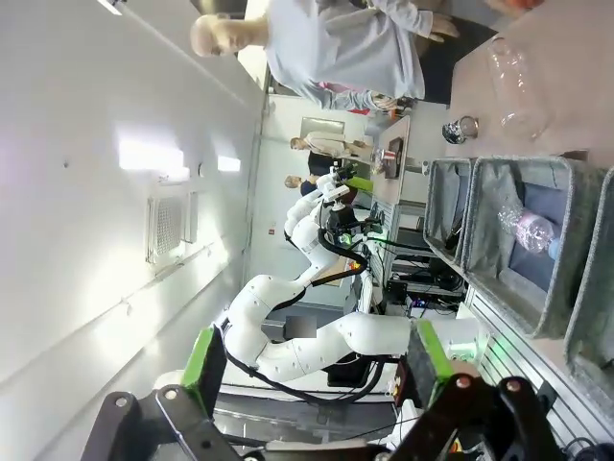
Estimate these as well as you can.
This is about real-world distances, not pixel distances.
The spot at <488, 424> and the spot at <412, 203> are two hundred sixty centimetres apart.
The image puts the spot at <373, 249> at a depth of two hundred forty-four centimetres.
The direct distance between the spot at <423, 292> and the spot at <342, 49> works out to one hundred eighty-four centimetres.
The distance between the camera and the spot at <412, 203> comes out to two hundred fifty-six centimetres.
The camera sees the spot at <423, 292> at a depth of two hundred thirty-five centimetres.
